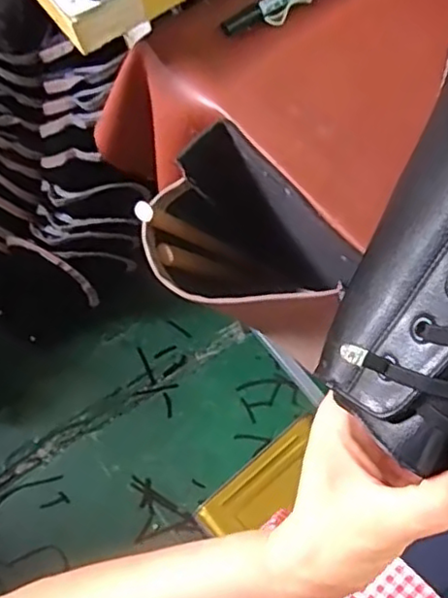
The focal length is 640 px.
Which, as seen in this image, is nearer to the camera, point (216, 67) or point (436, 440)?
point (436, 440)

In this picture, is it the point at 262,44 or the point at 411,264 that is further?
the point at 262,44

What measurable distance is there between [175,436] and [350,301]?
3.156 ft

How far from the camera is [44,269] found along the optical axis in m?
1.268

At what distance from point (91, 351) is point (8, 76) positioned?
1.593ft

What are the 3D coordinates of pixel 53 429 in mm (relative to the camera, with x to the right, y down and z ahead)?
(-319, 249, 1228)

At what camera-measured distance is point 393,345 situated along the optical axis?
0.236 m

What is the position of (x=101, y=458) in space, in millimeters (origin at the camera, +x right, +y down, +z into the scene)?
(-226, 297, 1188)

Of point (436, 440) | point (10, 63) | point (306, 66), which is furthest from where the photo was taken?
point (10, 63)

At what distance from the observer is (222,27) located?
25.99 inches

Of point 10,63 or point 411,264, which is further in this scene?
point 10,63

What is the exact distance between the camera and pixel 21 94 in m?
1.111

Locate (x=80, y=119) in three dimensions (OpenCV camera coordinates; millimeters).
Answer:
(-224, -279, 1086)

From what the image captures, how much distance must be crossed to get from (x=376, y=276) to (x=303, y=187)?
0.312 m

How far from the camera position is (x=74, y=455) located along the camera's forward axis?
1203 mm

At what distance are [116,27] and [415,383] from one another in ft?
1.700

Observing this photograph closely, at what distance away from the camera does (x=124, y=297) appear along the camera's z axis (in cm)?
126.4

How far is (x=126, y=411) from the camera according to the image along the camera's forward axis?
1.224 meters

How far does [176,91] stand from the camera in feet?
2.100

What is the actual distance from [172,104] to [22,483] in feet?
2.685

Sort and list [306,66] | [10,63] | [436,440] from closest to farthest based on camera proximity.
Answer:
[436,440] < [306,66] < [10,63]

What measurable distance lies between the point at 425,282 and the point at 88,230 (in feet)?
3.100

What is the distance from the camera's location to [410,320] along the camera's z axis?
0.232 metres
